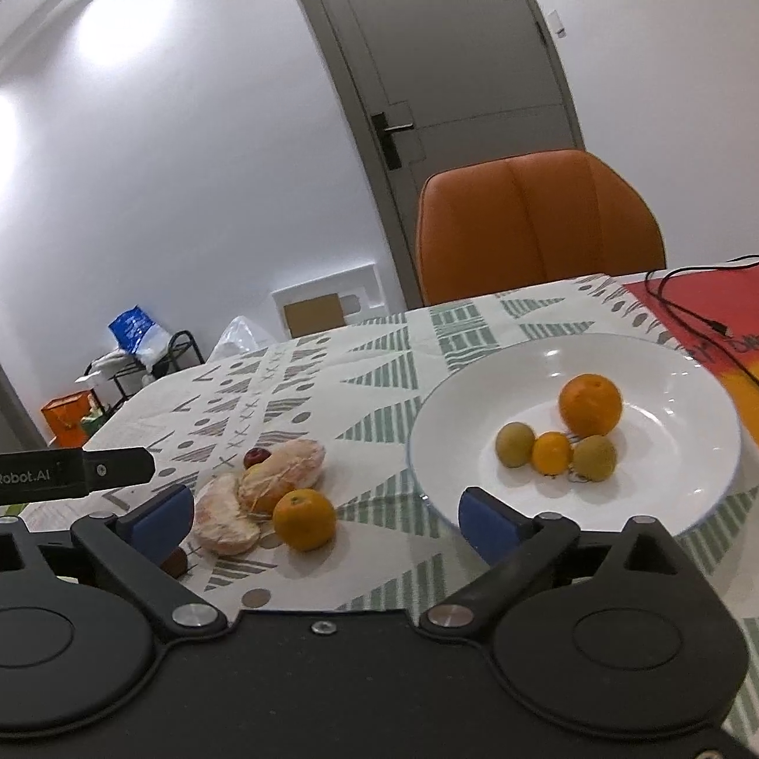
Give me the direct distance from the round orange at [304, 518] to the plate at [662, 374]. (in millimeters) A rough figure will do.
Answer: 254 millimeters.
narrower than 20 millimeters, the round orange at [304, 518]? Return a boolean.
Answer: False
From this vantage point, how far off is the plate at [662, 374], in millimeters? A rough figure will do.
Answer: 228 millimeters.
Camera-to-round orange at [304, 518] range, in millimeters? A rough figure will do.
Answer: 247 millimeters.
